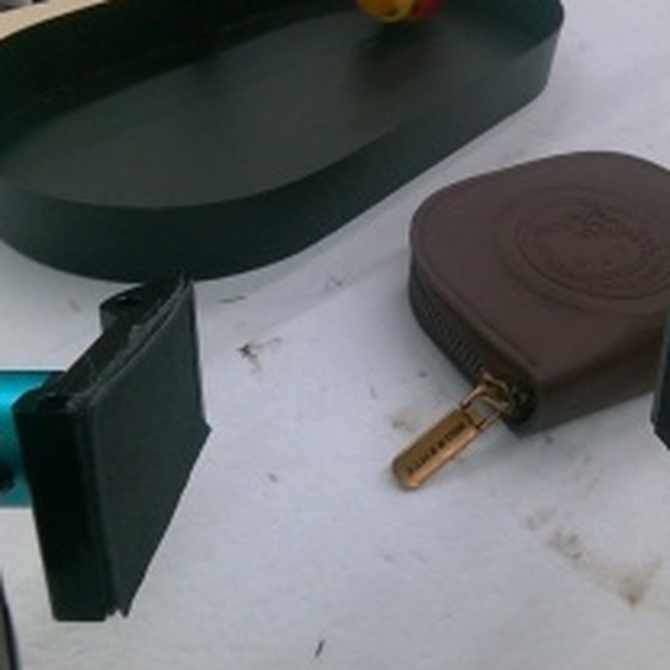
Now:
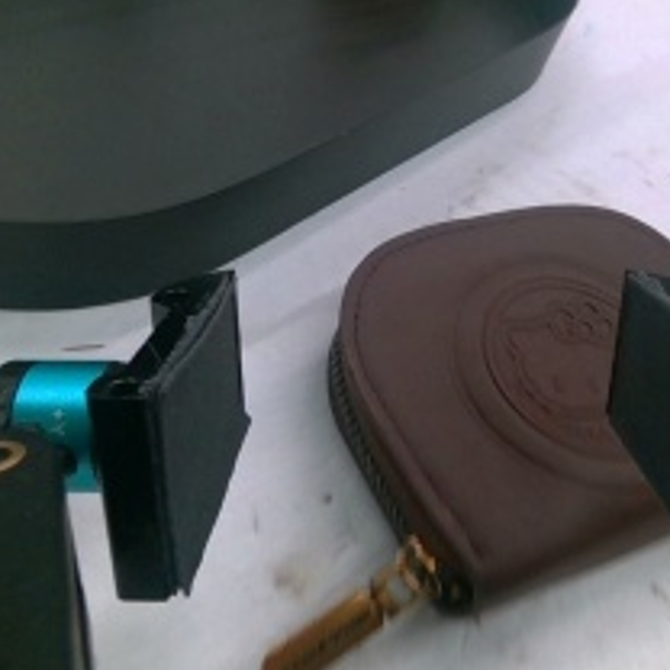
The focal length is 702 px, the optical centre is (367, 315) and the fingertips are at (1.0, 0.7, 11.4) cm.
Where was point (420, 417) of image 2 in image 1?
[477, 289]
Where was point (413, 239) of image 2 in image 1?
[455, 189]
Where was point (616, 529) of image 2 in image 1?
[647, 347]
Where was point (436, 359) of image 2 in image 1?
[482, 254]
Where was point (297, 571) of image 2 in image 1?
[408, 418]
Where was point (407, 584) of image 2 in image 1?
[488, 403]
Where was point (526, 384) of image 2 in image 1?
[554, 263]
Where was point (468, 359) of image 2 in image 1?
[507, 252]
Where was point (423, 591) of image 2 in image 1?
[501, 406]
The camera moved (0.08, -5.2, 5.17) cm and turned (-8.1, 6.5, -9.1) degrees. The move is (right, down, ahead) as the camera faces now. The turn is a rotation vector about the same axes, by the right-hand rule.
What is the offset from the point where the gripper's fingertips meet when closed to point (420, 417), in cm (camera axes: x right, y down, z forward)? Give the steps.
Match in image 1: (477, 289)
Lens distortion: small
With the camera's turn undone = (477, 289) rotated by (8.1, -6.5, 9.1) degrees = (408, 201)
Shift in y = 201 − 417 = -216 px
Pixels from centre = 201 − 315 = -114 px
Depth = (focal length × move down − pixels from centre × move ahead) ÷ shift = (702 × (-5.2) − (-114) × 5.17) ÷ (-216) = (-3650.4 − (-589.38)) ÷ (-216) = -3061.02 ÷ (-216) = 14.2 cm
Right of the camera = (x − centre x) × depth ÷ focal length = (420 − 367) × 14.2 ÷ 702 = 1.1 cm
Down from the camera = (y − centre y) × depth ÷ focal length = (417 − 315) × 14.2 ÷ 702 = 2.1 cm
Offset = (right, down, depth) − fingertips = (1.1, 2.1, 14.2) − (1.0, 0.7, 11.4) = (0.1, 1.4, 2.8) cm
Between the fingers? no
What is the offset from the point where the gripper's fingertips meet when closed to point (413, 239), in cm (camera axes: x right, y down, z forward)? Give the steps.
Match in image 1: (455, 189)
Lens distortion: small
With the camera's turn undone = (455, 189) rotated by (8.1, -6.5, 9.1) degrees = (404, 95)
Shift in y = 95 − 239 = -144 px
Pixels from centre = 95 − 315 = -220 px
Depth = (focal length × move down − pixels from centre × move ahead) ÷ shift = (702 × (-5.2) − (-220) × 5.17) ÷ (-144) = (-3650.4 − (-1137.4)) ÷ (-144) = -2513 ÷ (-144) = 17.5 cm
Right of the camera = (x − centre x) × depth ÷ focal length = (413 − 367) × 17.5 ÷ 702 = 1.1 cm
Down from the camera = (y − centre y) × depth ÷ focal length = (239 − 315) × 17.5 ÷ 702 = -1.9 cm
Offset = (right, down, depth) − fingertips = (1.1, -1.9, 17.5) − (1.0, 0.7, 11.4) = (0.1, -2.6, 6.1) cm
Between the fingers? no
